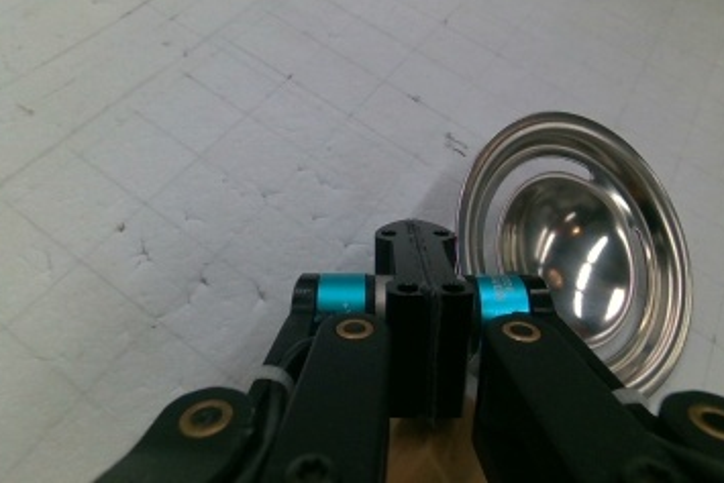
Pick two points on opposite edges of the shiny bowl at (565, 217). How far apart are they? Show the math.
Real size: about 6.0 cm
Edge pixels: (475, 159), (690, 307)
Apparent size = sqrt((690 - 475)^2 + (307 - 159)^2) = 261 px
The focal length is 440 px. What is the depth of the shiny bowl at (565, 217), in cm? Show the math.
Distance from the camera = focal length * real size / apparent size = 440 * 6.0 / 261 = 10.1 cm
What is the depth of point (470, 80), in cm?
15.1
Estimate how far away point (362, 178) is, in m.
0.13
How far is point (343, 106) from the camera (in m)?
0.14
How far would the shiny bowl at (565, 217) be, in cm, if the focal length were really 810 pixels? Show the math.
Distance from the camera = focal length * real size / apparent size = 810 * 6.0 / 261 = 18.6 cm
